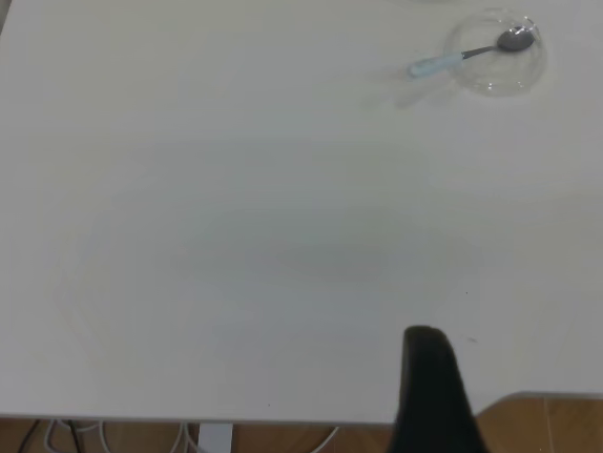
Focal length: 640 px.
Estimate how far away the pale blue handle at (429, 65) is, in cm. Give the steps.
Physical size ≈ 5.1 cm
Edges: (408, 73), (462, 55)
Size in the image = √((462 − 408)² + (73 − 55)²) = 57 px
Depth = focal length × physical size / size in the image = 640 × 5.1 / 57 = 57.3 cm
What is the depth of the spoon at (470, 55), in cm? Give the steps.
Physical size ≈ 11.7 cm
Edges: (412, 76), (531, 34)
Size in the image = √((531 − 412)² + (76 − 34)²) = 126 px
Depth = focal length × physical size / size in the image = 640 × 11.7 / 126 = 59.4 cm
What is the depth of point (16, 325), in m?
0.478
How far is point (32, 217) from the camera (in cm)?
51.4
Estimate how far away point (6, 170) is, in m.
0.532
